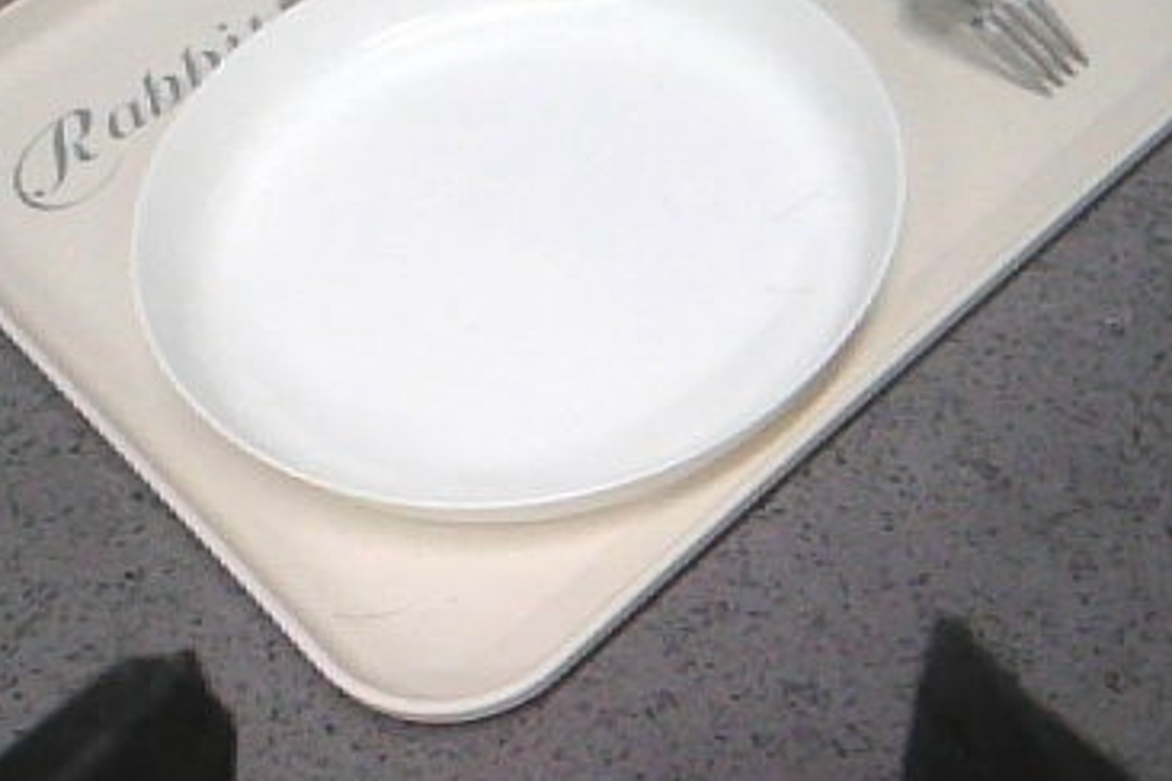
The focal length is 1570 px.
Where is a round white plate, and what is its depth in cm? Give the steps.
Position in the image: (536, 209)
Edge pixels: (139, 224), (898, 224)
Size in the image = 898 − 139 = 759 px
Real size ≈ 18.0 cm
Depth = focal length × real size ÷ size in the image = 1570 × 18.0 ÷ 759 = 37.2 cm
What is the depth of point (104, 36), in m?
0.452
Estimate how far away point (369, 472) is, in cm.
34.6
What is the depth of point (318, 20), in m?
0.419
